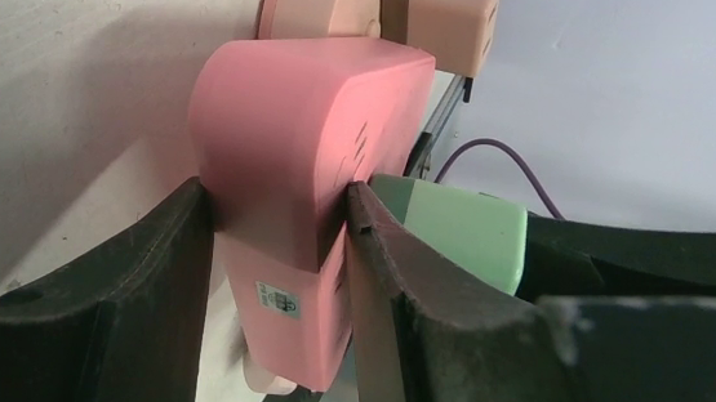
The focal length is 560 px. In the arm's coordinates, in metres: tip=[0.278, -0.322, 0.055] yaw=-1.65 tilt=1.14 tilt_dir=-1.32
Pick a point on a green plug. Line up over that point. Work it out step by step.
Green plug: at (457, 228)
Where the gripper would land: (142, 144)
Error right in the image ~ 0.020 m
Error up in the image ~ -0.012 m
Image right, in the arm's axes = (cos(yaw), sin(yaw)) = (cos(-1.65), sin(-1.65)) = (-0.079, -0.997)
Image up, in the arm's axes = (-sin(yaw), cos(yaw)) = (0.997, -0.079)
Move = error right * image right + error up * image up = 0.020 * (-0.079, -0.997) + (-0.012) * (0.997, -0.079) = (-0.014, -0.019) m
Target = tip + move = (0.278, -0.322) + (-0.014, -0.019) = (0.264, -0.341) m
Length of the move = sqrt((-0.014)**2 + (-0.019)**2) = 0.024 m
Lined up before the move (within 0.02 m)? 0.024 >= 0.02, so no
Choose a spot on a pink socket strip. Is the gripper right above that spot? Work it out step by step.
Pink socket strip: at (308, 134)
Where the gripper would land: (142, 144)
Error right in the image ~ -0.018 m, after correcting for the viewing angle (in raw pixels, the point is right of the landing spot)
Error up in the image ~ 0.034 m
Image right, in the arm's axes = (cos(yaw), sin(yaw)) = (cos(-1.65), sin(-1.65)) = (-0.079, -0.997)
Image up, in the arm's axes = (-sin(yaw), cos(yaw)) = (0.997, -0.079)
Move = error right * image right + error up * image up = -0.018 * (-0.079, -0.997) + 0.034 * (0.997, -0.079) = (0.035, 0.015) m
Target = tip + move = (0.278, -0.322) + (0.035, 0.015) = (0.313, -0.307) m
Length of the move = sqrt(0.035**2 + 0.015**2) = 0.038 m
Lined up (within 0.02 m)? 0.038 >= 0.02, so no
